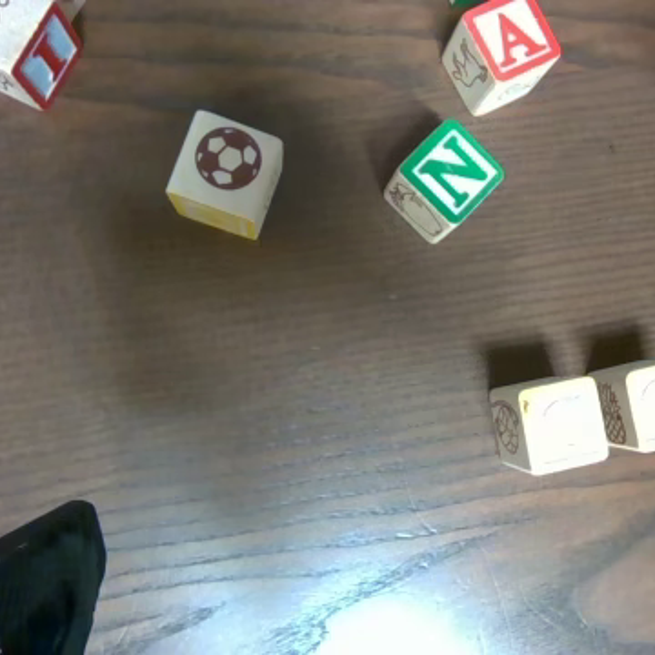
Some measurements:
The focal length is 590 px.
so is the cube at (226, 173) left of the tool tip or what Yes
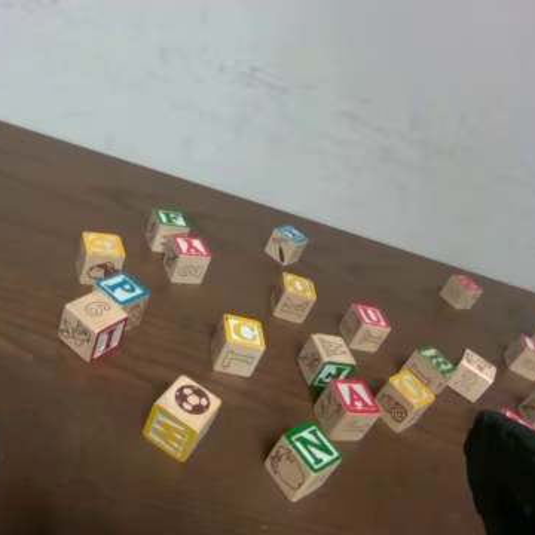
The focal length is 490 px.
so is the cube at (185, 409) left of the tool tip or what Yes
